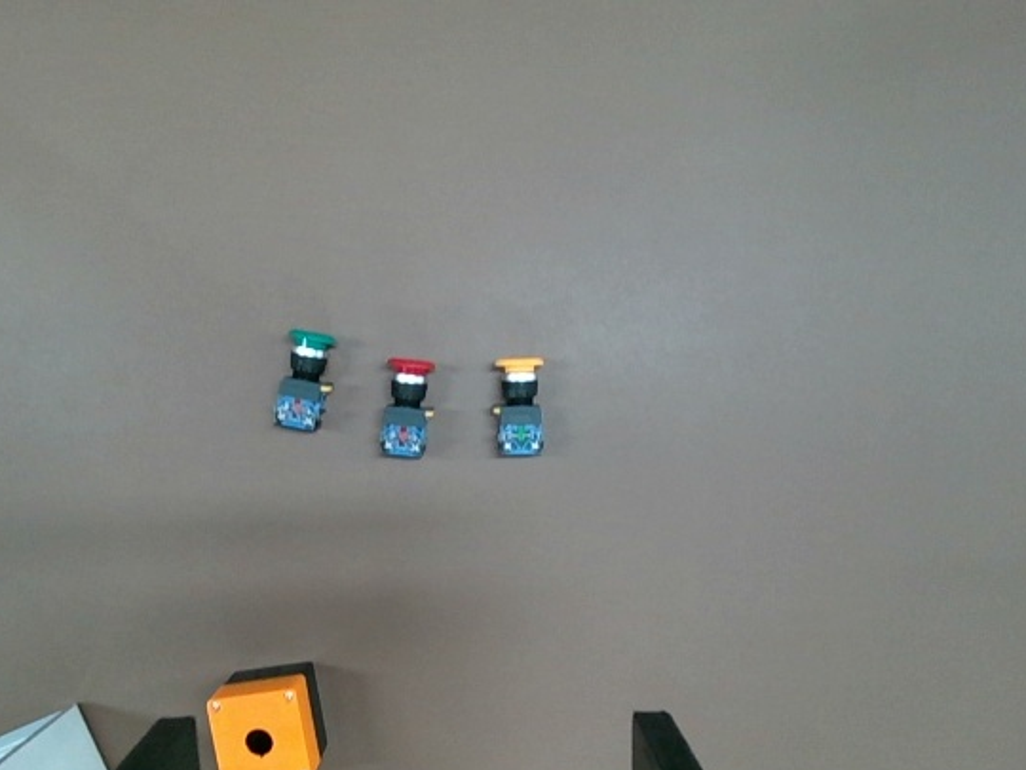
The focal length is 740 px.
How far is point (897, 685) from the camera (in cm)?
61.8
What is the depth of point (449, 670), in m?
0.63
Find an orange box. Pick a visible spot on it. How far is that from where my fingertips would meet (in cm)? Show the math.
Where the fingertips would meet: pixel (415, 727), depth ≈ 16.4 cm
Orange box: pixel (266, 723), depth ≈ 57.0 cm
Forward = object depth − fingertip depth = 57.0 − 16.4 = 40.6 cm
Right of the fingertips ≈ -14.3 cm
Down from the fingertips ≈ 14.6 cm
Distance = √(forward² + right² + down²) = √(40.6² + (-14.3)² + 14.6²) = 45.5 cm
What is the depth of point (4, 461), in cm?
61.8
